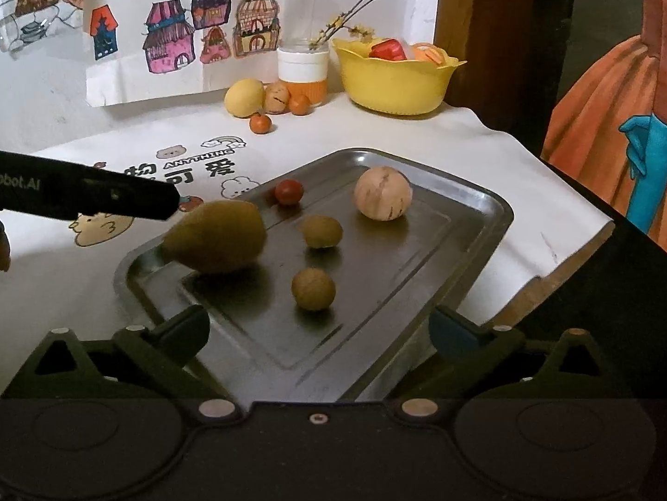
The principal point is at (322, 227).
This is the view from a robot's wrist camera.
If the camera's axes are x right, y down, z forward, what are the coordinates of the jar relative to the camera, in centimeters?
=> (-2.2, -22.1, 48.6)
How is the yellow mango positioned relative to the camera? Give its x, y, z in centimeters, where the axes are x right, y down, z forward.
=> (-6.2, 0.9, 20.5)
Report x, y, z in centimeters for the lemon, relative to the camera, with axes x right, y down, z forward.
=> (0.3, 0.7, 24.9)
